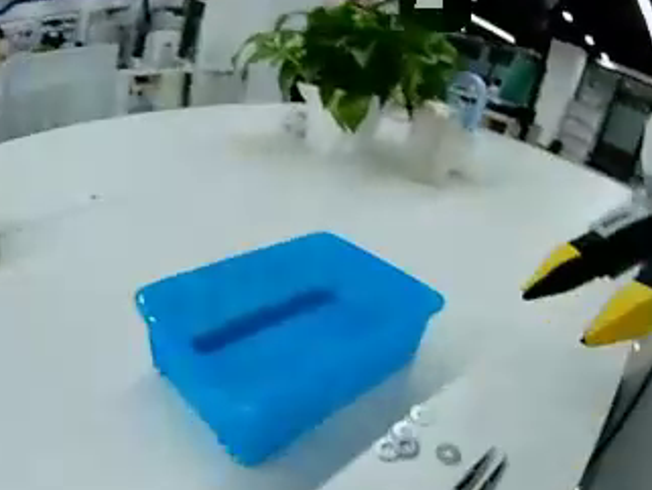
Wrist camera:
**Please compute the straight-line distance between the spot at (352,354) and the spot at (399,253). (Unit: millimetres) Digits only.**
250

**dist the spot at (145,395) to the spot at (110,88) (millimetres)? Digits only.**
1592

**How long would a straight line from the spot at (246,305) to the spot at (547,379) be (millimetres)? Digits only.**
242

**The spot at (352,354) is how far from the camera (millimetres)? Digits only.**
221

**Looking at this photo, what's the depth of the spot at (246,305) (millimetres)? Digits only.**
305

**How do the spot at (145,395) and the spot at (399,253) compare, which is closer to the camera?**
spot at (145,395)

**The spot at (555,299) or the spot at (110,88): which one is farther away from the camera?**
spot at (110,88)

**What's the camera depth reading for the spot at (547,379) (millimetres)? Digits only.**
296

